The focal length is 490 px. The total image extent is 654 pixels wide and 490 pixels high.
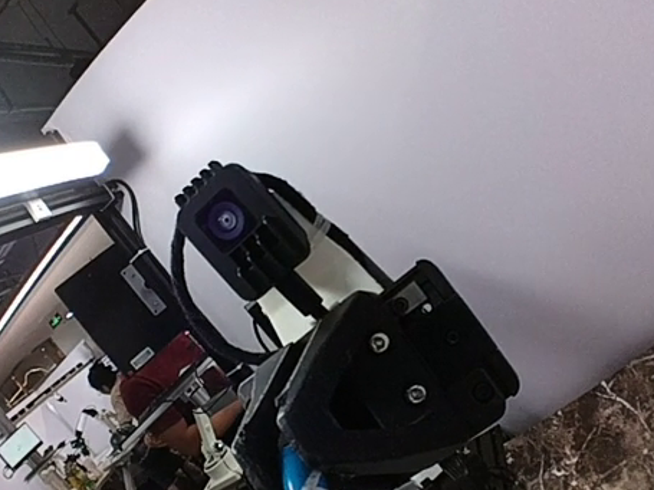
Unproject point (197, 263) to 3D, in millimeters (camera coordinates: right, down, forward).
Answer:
(-212, 29, 788)

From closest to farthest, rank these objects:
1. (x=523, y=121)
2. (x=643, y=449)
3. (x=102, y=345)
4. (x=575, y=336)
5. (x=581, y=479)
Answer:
(x=643, y=449), (x=581, y=479), (x=523, y=121), (x=575, y=336), (x=102, y=345)

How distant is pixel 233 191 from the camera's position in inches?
7.68

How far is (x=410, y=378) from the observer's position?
161 mm

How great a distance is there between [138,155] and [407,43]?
45.7cm

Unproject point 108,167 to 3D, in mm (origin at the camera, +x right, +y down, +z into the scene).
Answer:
(-369, -134, 772)

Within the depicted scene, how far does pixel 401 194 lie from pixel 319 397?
60.3 centimetres

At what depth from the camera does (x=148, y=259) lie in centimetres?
79.2

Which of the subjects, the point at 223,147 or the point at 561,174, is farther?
the point at 223,147

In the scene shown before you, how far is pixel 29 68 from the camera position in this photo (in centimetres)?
252.7

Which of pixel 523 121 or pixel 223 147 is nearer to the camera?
pixel 523 121

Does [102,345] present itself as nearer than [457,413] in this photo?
No

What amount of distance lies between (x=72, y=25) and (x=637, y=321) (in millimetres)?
3259

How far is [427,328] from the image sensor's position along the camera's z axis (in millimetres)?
189

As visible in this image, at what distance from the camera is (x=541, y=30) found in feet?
2.018

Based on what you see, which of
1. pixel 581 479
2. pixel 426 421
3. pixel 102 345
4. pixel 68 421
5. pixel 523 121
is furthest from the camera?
pixel 68 421

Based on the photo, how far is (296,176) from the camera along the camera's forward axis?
0.727m

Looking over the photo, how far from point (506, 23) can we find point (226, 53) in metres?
0.412

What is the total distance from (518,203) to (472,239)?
0.086m

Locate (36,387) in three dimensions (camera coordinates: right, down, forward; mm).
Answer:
(-2445, 1154, 3517)

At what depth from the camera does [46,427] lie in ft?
10.127

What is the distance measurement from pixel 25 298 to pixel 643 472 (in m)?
5.464

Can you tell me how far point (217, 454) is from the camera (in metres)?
1.315
